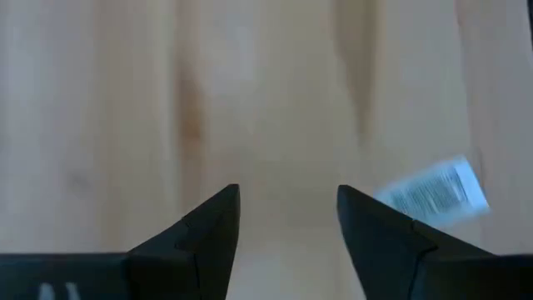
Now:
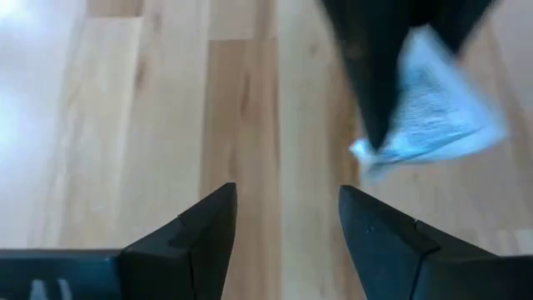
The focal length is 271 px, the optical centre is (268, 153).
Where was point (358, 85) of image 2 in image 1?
moved
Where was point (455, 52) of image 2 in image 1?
moved
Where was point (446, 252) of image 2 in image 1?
on the gripper
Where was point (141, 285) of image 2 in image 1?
on the gripper
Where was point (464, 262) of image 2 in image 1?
on the gripper
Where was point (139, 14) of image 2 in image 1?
out of view
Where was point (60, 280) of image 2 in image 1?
on the gripper
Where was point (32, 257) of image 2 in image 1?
on the gripper
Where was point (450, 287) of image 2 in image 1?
on the gripper
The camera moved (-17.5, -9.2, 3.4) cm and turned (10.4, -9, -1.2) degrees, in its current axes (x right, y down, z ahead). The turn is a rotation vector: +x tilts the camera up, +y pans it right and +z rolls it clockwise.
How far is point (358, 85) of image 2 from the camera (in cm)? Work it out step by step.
In image 1: it moved, so can't triangulate
Depth ≈ 8.8 cm
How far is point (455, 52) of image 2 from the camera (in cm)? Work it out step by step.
In image 1: it moved, so can't triangulate
Depth ≈ 8.0 cm
